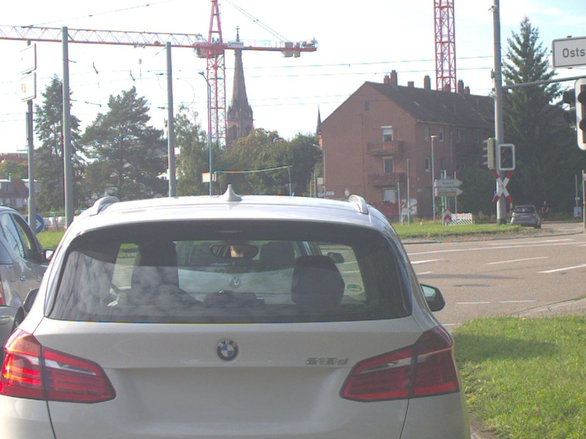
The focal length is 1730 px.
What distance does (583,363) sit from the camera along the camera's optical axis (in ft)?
46.2

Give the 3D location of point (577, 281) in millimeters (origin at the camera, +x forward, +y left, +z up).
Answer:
(31470, -5171, -1119)

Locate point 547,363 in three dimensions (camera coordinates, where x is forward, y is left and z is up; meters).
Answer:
(14.39, -2.12, -1.19)

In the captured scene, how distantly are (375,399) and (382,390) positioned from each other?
0.04m

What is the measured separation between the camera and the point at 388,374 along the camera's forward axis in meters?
5.87

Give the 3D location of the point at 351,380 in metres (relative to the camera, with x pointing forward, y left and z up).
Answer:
(5.88, -0.20, -0.54)

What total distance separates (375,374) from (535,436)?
421cm

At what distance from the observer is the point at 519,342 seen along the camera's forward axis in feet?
53.9

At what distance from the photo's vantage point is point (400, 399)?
233 inches

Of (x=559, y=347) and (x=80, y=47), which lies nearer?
(x=559, y=347)

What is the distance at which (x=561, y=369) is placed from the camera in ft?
45.1

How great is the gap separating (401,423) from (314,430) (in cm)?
30

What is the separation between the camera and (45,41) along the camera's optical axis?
3855 cm

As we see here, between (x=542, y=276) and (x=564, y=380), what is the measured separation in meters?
20.7

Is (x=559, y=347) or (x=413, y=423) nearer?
(x=413, y=423)

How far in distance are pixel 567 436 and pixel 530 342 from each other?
6450 millimetres

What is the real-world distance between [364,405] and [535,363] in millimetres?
8737

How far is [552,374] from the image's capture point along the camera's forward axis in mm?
13292

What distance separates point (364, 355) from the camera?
5.87 m

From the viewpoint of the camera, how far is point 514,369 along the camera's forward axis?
1395 centimetres

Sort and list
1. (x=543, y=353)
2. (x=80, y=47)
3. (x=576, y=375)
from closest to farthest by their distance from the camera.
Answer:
(x=576, y=375) < (x=543, y=353) < (x=80, y=47)

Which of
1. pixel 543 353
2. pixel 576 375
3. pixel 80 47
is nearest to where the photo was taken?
pixel 576 375
